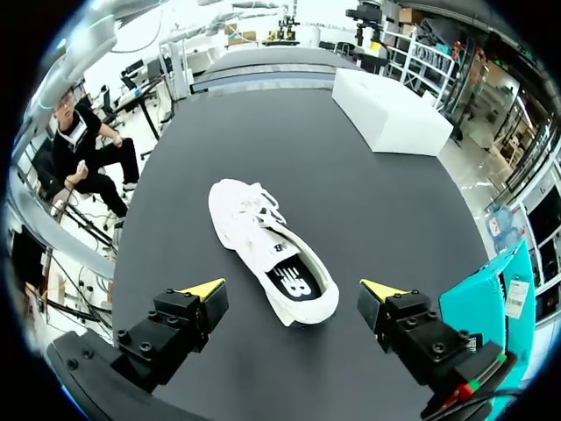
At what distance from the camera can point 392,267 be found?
299 mm

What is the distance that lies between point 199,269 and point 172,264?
0.204 ft

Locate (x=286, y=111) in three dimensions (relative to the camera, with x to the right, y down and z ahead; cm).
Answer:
(-2.5, -35.3, 55.5)

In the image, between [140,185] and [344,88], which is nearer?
[140,185]

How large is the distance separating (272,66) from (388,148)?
3.493 ft

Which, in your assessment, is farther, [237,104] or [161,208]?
[237,104]

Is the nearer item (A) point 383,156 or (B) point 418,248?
(B) point 418,248

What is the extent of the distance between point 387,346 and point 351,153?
46.2 centimetres

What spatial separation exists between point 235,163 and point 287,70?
92.4 cm

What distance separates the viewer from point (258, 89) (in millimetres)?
674

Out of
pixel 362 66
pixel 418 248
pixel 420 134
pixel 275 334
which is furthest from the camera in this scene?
pixel 362 66

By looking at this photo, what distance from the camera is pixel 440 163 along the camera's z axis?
0.48 metres

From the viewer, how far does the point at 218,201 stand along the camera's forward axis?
0.28 m

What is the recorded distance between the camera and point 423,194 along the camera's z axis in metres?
0.40

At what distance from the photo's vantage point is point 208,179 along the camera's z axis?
38.8 centimetres

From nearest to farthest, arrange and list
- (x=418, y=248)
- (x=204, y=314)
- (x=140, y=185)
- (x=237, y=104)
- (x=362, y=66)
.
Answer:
(x=204, y=314)
(x=418, y=248)
(x=140, y=185)
(x=237, y=104)
(x=362, y=66)

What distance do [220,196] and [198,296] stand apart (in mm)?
224

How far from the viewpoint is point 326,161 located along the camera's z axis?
428 mm

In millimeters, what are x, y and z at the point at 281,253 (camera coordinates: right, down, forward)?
(-14, 44, 216)

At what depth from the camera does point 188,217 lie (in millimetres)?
335

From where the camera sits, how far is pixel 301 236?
1.071 ft

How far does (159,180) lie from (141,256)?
0.21 m

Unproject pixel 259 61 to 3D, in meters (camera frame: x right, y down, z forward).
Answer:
(-0.266, -1.185, 1.032)
